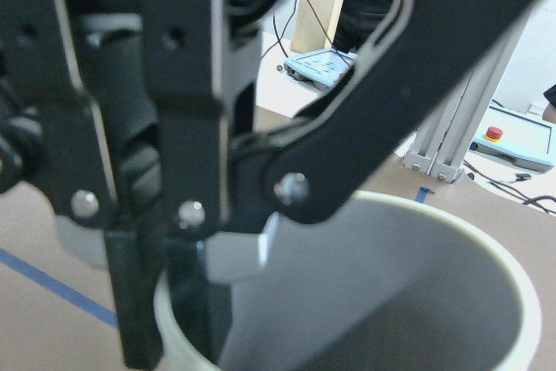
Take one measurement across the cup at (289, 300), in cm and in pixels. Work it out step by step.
True size ≈ 7.7 cm
Endpoints: (155, 300), (537, 300)
Size in pixels = 537 − 155 = 382 px
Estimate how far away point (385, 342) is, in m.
0.143
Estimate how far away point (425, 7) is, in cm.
6.2
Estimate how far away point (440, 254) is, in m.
0.122
